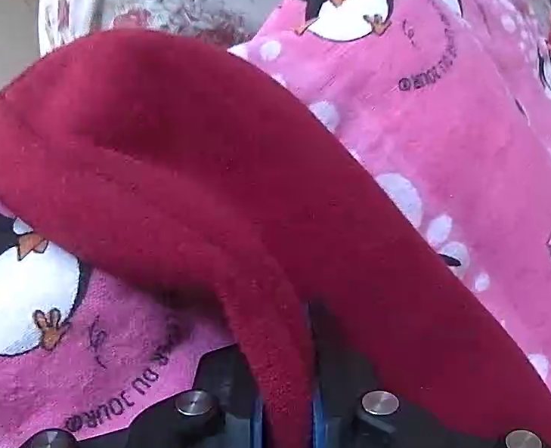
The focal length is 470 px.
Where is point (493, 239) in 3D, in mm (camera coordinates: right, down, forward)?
(68, 5, 135)

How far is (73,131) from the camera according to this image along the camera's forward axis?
0.10 metres

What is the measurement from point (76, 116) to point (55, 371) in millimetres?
58

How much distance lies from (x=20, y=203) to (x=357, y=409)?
0.280 ft

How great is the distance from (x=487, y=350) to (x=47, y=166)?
4.59 inches

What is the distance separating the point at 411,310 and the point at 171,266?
0.189 ft

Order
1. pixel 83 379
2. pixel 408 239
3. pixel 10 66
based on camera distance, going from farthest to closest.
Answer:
pixel 10 66
pixel 408 239
pixel 83 379

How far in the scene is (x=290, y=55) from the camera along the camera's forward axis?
133mm

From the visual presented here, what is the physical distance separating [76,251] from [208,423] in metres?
0.05

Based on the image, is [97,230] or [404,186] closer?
[97,230]

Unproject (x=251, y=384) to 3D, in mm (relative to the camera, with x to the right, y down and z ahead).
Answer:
(-5, 31, 86)

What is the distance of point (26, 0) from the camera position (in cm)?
71.7

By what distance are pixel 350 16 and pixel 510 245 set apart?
0.291ft

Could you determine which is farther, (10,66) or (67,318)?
(10,66)

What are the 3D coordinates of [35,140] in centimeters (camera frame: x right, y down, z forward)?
(-5.6, -1.9, 9.8)

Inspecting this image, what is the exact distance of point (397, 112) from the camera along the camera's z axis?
130 millimetres

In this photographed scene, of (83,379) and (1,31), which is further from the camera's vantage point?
(1,31)

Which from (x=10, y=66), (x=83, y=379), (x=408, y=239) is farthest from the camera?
(x=10, y=66)

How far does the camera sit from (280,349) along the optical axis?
0.291 ft

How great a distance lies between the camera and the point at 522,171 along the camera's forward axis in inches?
5.46

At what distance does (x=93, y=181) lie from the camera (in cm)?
9.6

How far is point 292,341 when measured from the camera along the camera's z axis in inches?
3.54

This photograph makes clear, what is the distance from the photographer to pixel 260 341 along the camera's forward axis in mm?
89
